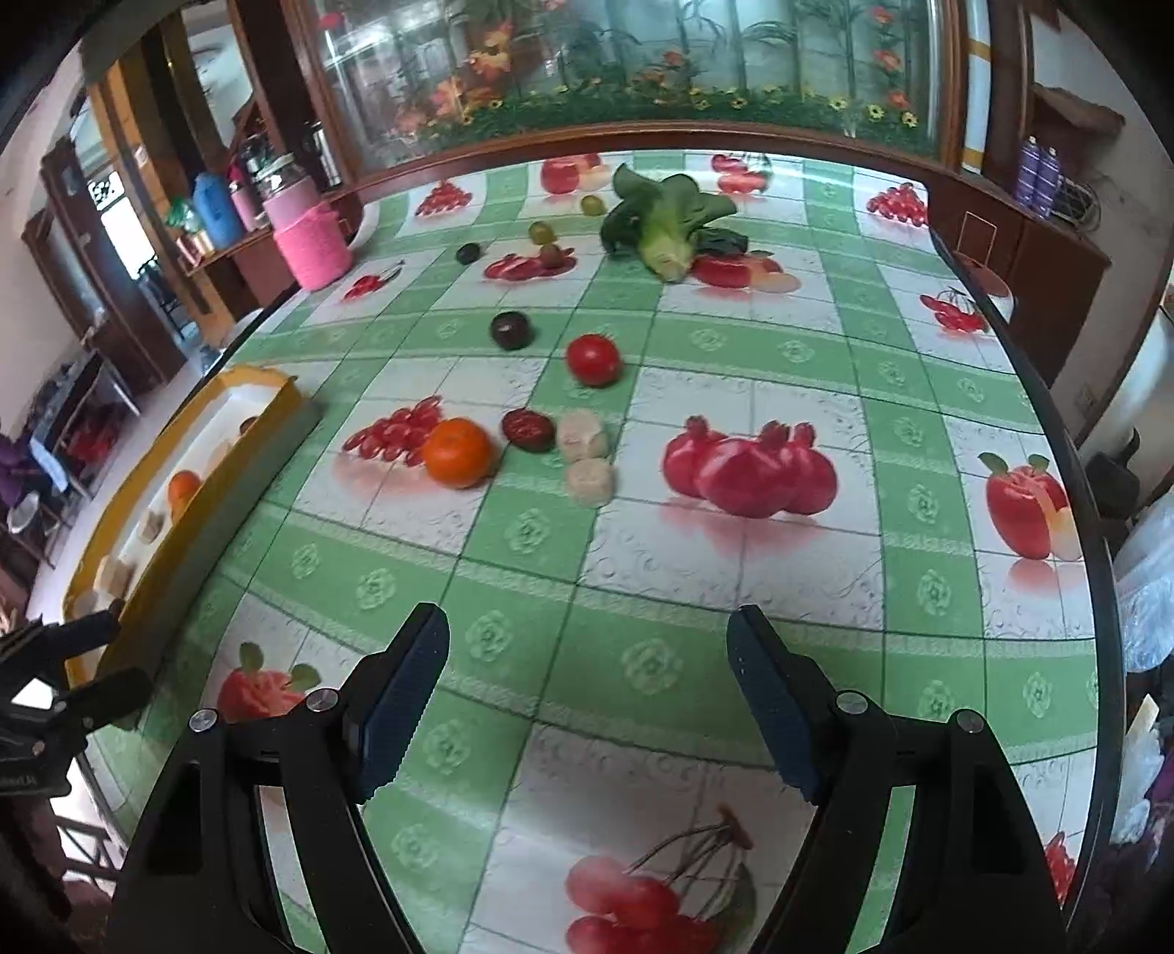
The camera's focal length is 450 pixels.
Q: Is the width of the tomato at [593, 356] shorter than 7 centimetres?
A: Yes
Q: Relative to the tomato at [593, 356], how far left/right, up/down and forward/back is the dark fruit at [511, 329], using the camera's directions? (Unit: centimeters)
A: Left by 5.2 centimetres, up by 3.1 centimetres, forward by 4.0 centimetres
